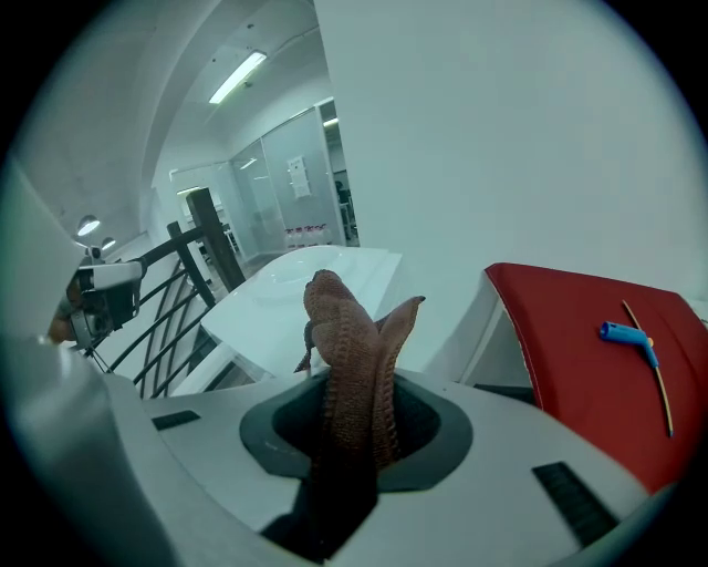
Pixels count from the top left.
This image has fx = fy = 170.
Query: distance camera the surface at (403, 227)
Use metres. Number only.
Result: 0.422
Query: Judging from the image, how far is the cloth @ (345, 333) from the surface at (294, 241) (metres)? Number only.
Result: 3.253
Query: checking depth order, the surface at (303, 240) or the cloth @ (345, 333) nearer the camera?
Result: cloth @ (345, 333)
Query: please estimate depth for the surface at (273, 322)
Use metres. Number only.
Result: 0.164
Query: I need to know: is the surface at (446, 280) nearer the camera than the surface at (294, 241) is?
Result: Yes.
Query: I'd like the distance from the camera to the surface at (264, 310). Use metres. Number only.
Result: 0.182
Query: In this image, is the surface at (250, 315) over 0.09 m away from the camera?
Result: Yes.
